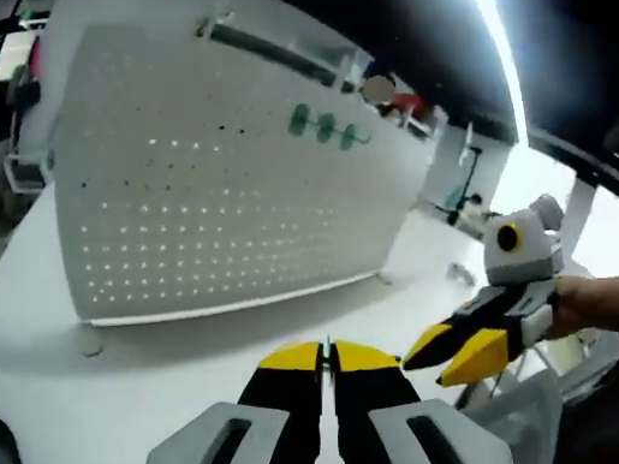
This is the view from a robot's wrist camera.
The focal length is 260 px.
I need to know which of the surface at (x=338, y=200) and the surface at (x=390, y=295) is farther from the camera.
The surface at (x=390, y=295).
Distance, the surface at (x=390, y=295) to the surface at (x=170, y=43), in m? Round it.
0.65 meters.
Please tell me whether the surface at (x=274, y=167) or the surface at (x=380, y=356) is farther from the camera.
The surface at (x=274, y=167).
